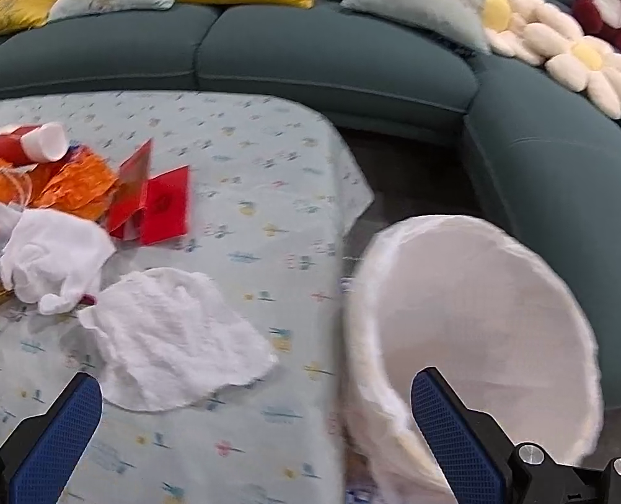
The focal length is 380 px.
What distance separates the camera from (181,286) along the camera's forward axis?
0.274 m

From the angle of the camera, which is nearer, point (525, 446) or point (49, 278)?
point (525, 446)

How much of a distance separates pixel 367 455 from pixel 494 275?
0.748 ft

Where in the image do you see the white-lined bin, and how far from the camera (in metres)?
(474,324), 0.411 metres

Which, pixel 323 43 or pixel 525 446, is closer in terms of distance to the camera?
pixel 525 446

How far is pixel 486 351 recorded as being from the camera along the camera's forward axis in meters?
0.408

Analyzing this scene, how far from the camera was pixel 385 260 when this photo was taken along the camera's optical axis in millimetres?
287

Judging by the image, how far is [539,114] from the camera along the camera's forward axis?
74.6 centimetres

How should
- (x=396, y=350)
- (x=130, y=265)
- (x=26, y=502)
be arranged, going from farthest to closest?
1. (x=396, y=350)
2. (x=130, y=265)
3. (x=26, y=502)

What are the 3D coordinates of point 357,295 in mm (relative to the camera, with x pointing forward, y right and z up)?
(264, 33, -30)

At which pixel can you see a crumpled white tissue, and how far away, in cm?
[176, 337], 24.4 cm

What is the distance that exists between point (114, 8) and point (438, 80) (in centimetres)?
89.6

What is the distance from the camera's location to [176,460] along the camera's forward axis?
0.667ft

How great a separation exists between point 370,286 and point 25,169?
1.063 ft

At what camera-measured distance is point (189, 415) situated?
0.735ft

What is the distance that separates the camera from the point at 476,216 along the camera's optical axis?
3.606 ft

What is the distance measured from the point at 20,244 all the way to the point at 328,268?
247 mm

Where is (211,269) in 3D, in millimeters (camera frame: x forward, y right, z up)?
(301, -80, -13)

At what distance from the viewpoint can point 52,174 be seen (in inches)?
11.86
